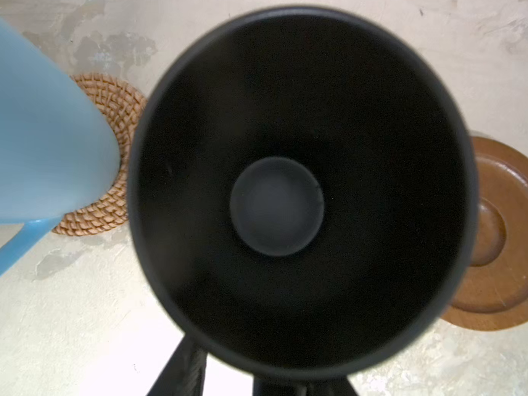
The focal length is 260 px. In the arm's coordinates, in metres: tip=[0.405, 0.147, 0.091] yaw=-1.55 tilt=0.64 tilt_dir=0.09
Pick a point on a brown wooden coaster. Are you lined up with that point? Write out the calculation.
Brown wooden coaster: at (516, 234)
Going straight down, the gripper lands at: (248, 337)
Offset right in the picture: about 0.162 m
Offset up in the picture: about 0.036 m
Picture right, in the arm's axes = (cos(yaw), sin(yaw)) = (cos(-1.55), sin(-1.55)) = (0.021, -1.000)
Picture up, in the arm's axes = (-sin(yaw), cos(yaw)) = (1.000, 0.021)
Move = offset right * picture right + offset up * picture up = 0.162 * (0.021, -1.000) + 0.036 * (1.000, 0.021) = (0.039, -0.161) m
Goal = tip + move = (0.405, 0.147) + (0.039, -0.161) = (0.444, -0.014) m
Distance to move = sqrt(0.039^2 + (-0.161)^2) = 0.166 m
Lined up (within 0.02 m)? 0.166 >= 0.02, so no
